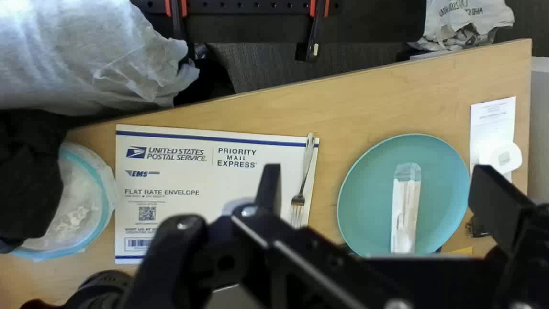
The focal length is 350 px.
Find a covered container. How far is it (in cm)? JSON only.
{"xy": [76, 203], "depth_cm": 51.0}
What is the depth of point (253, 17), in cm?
54.0
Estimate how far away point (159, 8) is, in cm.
50.3
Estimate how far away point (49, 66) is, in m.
0.414
